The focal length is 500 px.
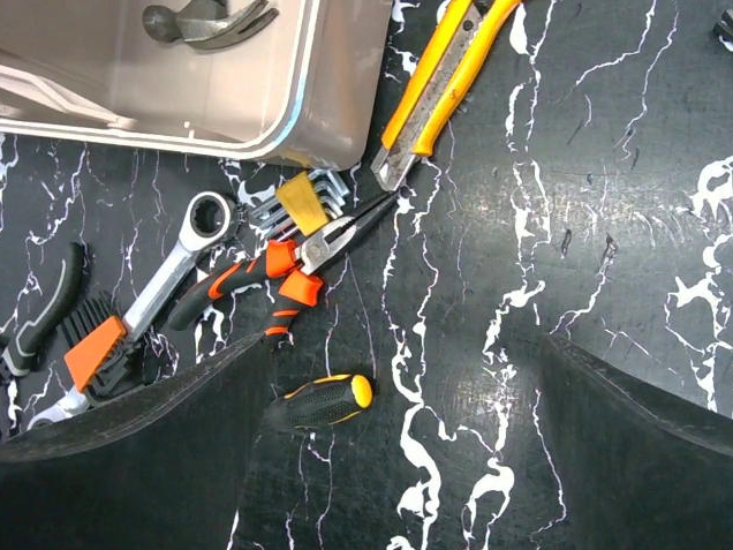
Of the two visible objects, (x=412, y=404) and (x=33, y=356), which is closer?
(x=412, y=404)

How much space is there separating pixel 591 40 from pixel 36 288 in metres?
0.398

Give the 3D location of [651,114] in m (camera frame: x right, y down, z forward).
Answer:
(0.141, -0.079, 0.235)

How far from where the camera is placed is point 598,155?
0.244 metres

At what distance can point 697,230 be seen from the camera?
0.228 meters

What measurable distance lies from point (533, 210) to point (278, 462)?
0.212 metres

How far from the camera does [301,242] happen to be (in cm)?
30.2

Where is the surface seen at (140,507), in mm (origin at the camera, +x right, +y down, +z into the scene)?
(-35, 36, 80)

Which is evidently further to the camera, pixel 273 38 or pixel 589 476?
pixel 273 38

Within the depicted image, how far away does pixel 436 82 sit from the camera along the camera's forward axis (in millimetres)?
261

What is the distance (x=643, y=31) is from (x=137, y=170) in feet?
1.028

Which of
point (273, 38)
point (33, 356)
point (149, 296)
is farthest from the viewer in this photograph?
point (33, 356)

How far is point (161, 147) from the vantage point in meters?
0.202

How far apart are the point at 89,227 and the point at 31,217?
0.054 m

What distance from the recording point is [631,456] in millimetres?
82

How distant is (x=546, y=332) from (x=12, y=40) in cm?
32.3

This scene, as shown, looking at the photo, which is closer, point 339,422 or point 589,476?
point 589,476

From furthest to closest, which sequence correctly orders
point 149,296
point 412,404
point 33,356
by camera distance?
point 33,356 > point 149,296 > point 412,404

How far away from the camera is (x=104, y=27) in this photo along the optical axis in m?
0.331

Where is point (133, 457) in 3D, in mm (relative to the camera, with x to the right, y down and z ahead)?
(-35, 27, 78)

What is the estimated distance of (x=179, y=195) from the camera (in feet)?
1.097

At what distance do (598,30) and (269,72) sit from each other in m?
0.186

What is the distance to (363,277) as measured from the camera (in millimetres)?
289
